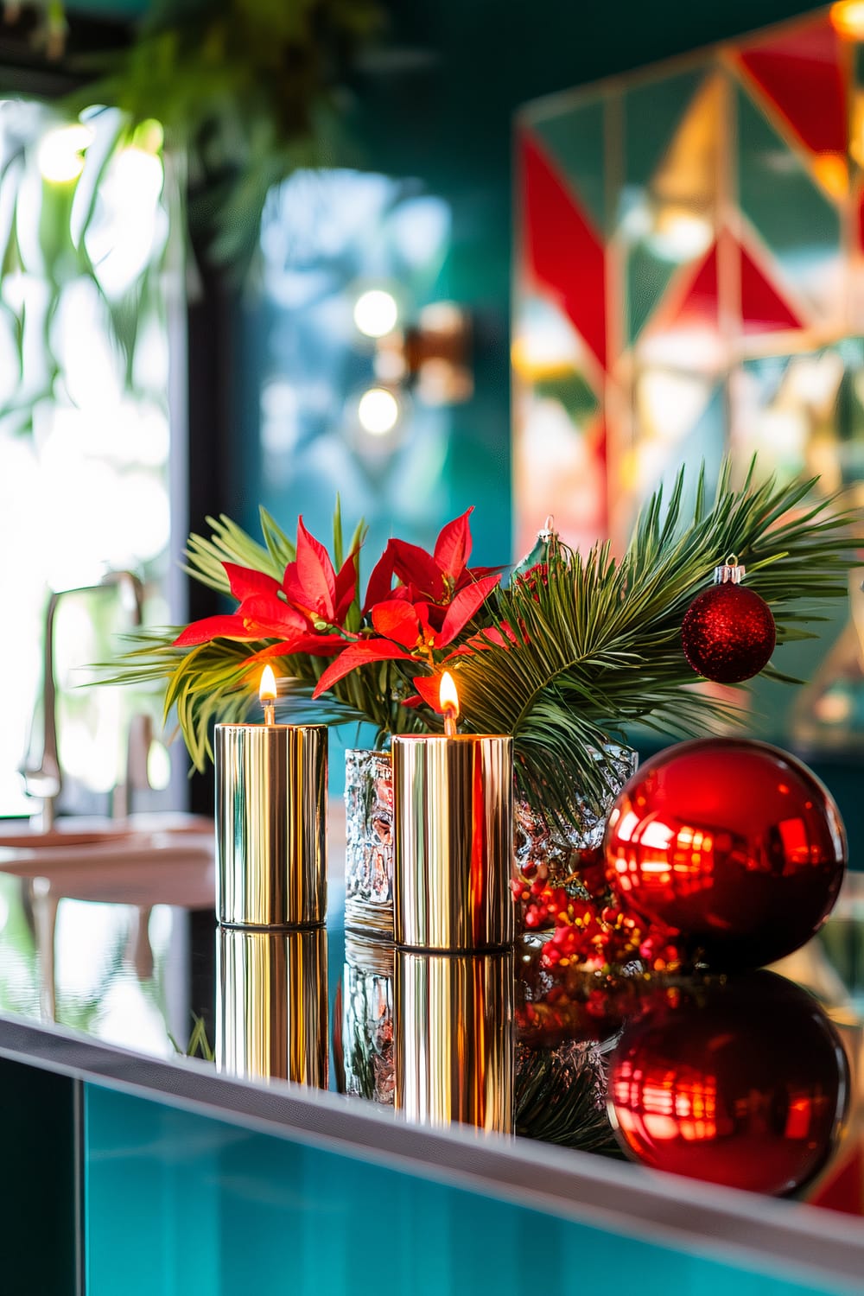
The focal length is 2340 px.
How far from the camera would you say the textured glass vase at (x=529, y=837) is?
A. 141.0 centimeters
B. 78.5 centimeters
A
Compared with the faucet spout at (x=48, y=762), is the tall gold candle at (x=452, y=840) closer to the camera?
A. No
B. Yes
B
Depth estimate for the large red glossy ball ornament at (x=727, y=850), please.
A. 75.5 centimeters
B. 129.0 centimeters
B
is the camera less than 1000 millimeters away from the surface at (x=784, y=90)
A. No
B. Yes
A
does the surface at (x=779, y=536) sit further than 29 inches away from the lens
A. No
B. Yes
B
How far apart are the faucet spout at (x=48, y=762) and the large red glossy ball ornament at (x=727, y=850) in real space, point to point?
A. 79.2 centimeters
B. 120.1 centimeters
B
